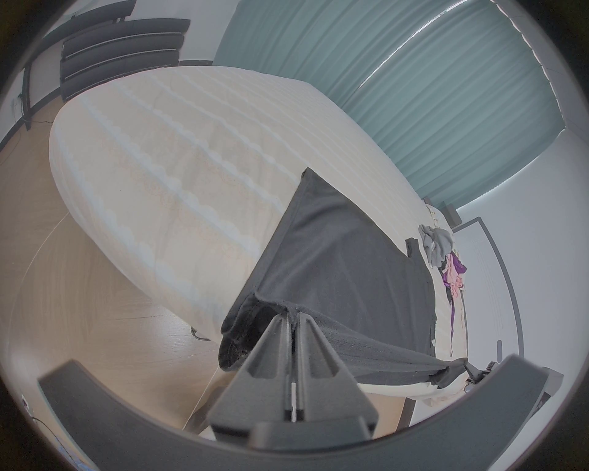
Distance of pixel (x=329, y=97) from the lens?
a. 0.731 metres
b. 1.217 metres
b
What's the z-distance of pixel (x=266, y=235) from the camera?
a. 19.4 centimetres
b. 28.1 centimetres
a
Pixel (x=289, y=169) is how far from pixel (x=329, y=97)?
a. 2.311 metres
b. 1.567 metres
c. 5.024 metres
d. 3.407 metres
b
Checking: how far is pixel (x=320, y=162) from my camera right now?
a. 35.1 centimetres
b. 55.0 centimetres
a
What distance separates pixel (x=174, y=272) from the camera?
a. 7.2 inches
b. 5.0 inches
b
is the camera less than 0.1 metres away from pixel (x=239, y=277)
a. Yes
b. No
b
